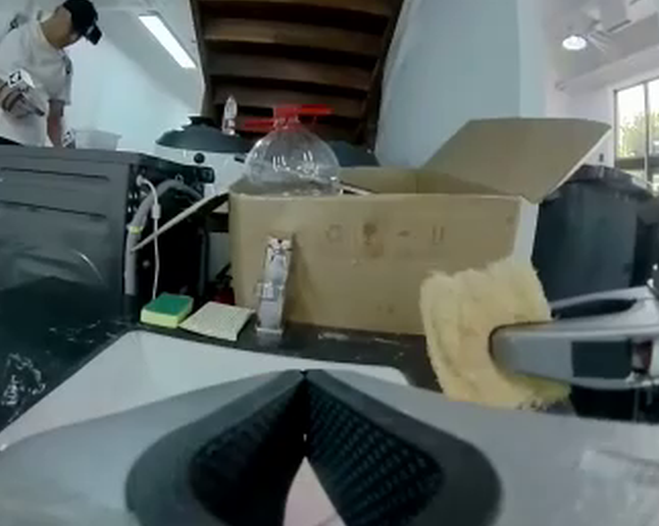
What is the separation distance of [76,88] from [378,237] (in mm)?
3040

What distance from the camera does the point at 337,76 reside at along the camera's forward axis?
191.1 centimetres

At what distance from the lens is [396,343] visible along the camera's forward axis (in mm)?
553

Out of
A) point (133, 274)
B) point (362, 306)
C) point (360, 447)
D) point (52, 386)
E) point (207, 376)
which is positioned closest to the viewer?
point (360, 447)

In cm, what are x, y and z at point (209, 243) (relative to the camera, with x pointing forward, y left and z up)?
(130.5, 53.5, 7.7)

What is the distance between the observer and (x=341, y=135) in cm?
245.0

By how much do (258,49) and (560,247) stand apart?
205.3 cm

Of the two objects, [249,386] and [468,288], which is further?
[468,288]

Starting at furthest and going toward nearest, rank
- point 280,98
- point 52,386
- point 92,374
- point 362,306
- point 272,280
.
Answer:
point 280,98
point 362,306
point 272,280
point 92,374
point 52,386

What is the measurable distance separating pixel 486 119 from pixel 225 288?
3.537ft

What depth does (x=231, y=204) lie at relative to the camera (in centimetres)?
53.4

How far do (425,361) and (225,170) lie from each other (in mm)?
1228

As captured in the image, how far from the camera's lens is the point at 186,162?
51.27 inches

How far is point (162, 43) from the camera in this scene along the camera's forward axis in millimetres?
2562

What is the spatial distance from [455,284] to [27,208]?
980 millimetres

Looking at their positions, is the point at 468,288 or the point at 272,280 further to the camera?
the point at 272,280

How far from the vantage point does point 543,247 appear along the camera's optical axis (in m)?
0.918

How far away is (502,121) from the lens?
780 mm

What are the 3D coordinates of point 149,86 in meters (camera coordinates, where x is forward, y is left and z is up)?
(2.967, 2.180, 2.119)

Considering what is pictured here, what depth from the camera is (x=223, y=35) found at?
157.7cm

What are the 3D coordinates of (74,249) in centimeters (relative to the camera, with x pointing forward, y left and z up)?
(63.0, 64.2, 1.2)

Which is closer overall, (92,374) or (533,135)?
(92,374)

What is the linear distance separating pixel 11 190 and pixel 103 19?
2.772 metres
